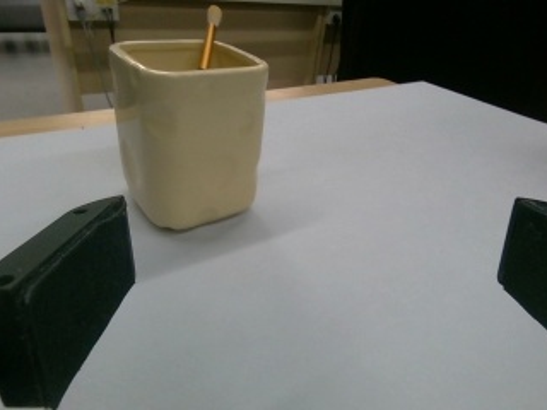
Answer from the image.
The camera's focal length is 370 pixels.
What distance separates pixel 405,233 from the camera? A rough figure will do. Say it as you would aloud. Two hundred eighty-eight millimetres
Work out how far pixel 9,53 is from the camera's viewpoint. A rough figure will do. Say it as you would aloud. Three thousand sixty-seven millimetres
Is pixel 455,303 nearer to the point the photo was taken from than pixel 4,91? (yes/no) Yes
depth from camera for pixel 101,127
A rough figure will do. Say it as you would aloud. Three hundred ninety-seven millimetres
checking depth order, pixel 205,327 or pixel 194,181 nearer the camera? Pixel 205,327
Can you estimate how far pixel 205,327 is from pixel 9,53? A rough figure will do. Say it as you would aloud. Three thousand eight hundred eighteen millimetres
